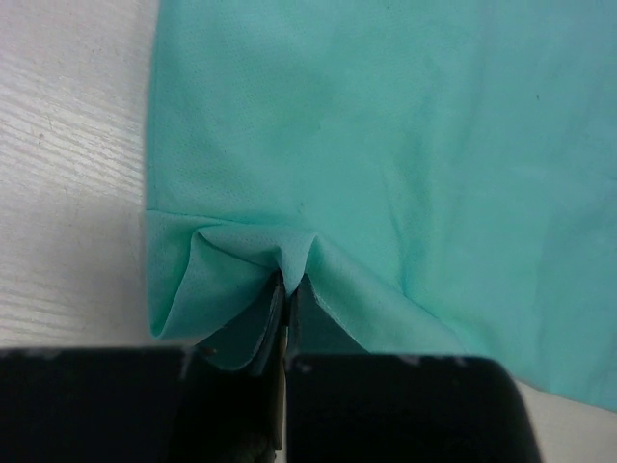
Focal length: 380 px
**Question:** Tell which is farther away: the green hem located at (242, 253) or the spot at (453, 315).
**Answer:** The spot at (453, 315).

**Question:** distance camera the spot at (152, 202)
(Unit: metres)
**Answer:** 0.136 metres.

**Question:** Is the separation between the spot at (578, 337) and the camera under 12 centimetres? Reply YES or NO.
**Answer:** NO.

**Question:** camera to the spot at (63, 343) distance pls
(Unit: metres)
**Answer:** 0.125 metres.

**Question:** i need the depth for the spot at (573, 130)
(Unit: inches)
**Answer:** 10.2 inches.

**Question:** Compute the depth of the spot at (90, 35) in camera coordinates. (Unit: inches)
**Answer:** 4.9 inches.

